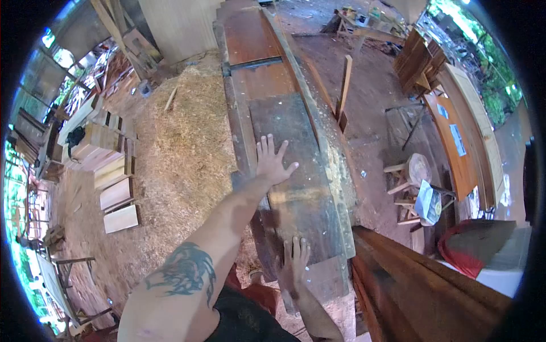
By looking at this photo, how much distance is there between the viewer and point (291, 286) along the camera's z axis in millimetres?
502

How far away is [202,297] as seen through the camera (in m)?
0.171

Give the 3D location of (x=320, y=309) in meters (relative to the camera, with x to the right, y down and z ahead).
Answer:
(0.155, 0.396, 0.413)

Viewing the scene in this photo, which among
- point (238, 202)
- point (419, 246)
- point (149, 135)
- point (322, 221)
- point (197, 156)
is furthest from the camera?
point (419, 246)

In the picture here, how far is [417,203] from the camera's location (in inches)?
52.40

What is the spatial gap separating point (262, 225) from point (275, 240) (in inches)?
3.21

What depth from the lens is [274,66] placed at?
0.790 m

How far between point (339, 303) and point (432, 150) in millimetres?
2812

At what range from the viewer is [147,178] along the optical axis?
141.7cm

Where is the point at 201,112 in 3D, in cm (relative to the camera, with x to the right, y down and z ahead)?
(-52.2, -51.9, 120.6)

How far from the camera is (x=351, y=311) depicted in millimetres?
1104

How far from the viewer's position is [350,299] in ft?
3.742

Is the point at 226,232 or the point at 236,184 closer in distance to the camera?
the point at 226,232

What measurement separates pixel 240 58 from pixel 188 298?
1.050 m

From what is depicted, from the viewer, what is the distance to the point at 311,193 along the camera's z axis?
0.608 metres

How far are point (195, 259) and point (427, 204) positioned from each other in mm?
2078

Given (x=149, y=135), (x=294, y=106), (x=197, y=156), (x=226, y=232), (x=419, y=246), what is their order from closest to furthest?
1. (x=226, y=232)
2. (x=294, y=106)
3. (x=197, y=156)
4. (x=149, y=135)
5. (x=419, y=246)

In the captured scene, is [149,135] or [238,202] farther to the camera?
[149,135]

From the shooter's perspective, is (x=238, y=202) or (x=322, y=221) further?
(x=322, y=221)

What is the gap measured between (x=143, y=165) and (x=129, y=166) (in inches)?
6.96

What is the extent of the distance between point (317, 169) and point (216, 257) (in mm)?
484

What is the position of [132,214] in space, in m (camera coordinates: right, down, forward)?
(-1.330, 0.327, 1.289)

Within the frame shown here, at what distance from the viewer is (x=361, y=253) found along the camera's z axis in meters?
0.982
